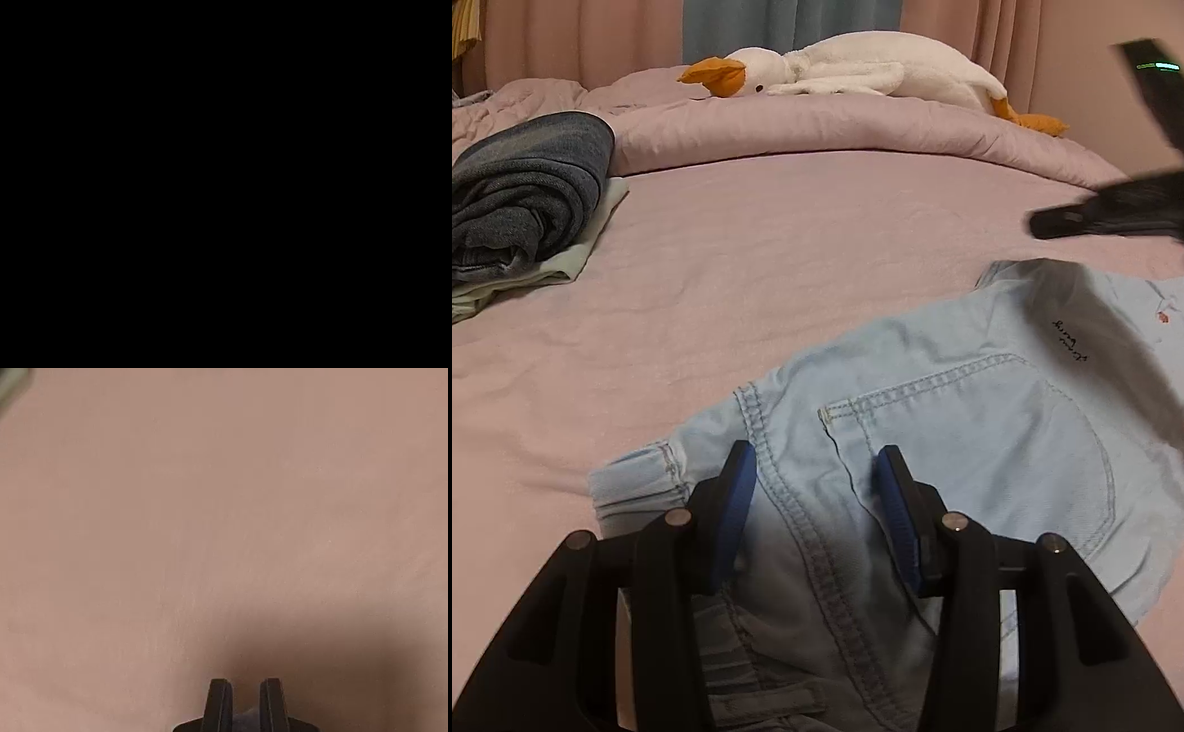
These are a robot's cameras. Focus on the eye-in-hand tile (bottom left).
At what distance from the camera does the point at (198, 666) appear in centimeters? A rough figure will do. Digits only.

14

How far does the camera sit from the point at (277, 704) in centimeters? A rough figure will do. Digits only.

10

Which sits closer to the camera, the point at (218, 703) or the point at (375, 527), in this frame?

point at (218, 703)

